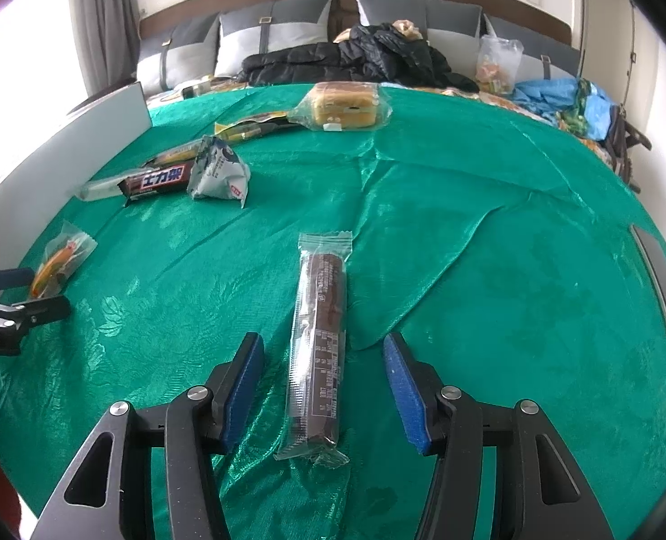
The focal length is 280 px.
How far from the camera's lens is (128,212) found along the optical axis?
0.677 ft

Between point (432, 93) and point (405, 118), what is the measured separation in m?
0.21

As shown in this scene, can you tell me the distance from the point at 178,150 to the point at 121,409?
28.9cm

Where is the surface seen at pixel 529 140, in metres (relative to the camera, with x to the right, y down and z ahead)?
(0.307, -0.199, 0.316)

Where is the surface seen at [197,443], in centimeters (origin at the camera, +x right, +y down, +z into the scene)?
(-3.3, 4.3, 5.3)

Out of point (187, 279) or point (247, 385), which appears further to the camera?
point (187, 279)

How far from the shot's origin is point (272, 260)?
16.2 cm

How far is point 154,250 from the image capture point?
0.17m

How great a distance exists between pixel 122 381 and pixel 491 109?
0.63m

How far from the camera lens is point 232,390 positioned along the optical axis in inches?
3.00

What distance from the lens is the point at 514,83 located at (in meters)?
0.80

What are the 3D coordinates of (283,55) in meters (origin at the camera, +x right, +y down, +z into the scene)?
(-0.173, -0.808, 0.803)

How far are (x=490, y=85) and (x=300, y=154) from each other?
43.47 inches

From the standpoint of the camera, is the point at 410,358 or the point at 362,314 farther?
the point at 362,314

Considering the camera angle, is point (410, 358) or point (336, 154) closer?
point (410, 358)

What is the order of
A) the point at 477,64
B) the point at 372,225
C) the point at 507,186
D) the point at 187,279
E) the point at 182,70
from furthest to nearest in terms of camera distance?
the point at 182,70
the point at 477,64
the point at 507,186
the point at 372,225
the point at 187,279

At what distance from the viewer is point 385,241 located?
0.17 metres

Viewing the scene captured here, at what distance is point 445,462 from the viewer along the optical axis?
0.166ft

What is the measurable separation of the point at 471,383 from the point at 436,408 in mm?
54

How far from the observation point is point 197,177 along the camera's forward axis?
0.20 meters

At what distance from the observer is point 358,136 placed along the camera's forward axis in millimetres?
277

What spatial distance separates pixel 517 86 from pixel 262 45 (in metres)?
1.14

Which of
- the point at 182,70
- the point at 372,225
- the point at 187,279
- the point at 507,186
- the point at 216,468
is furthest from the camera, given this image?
the point at 182,70
